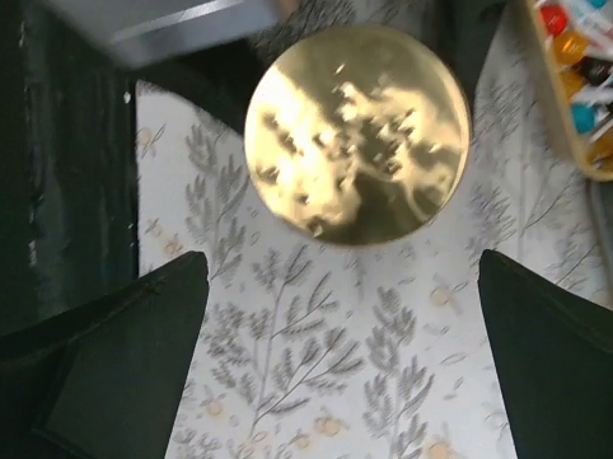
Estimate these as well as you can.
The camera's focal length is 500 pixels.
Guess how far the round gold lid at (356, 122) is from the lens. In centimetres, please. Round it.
approx. 18 cm
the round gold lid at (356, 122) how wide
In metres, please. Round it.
approx. 0.08 m
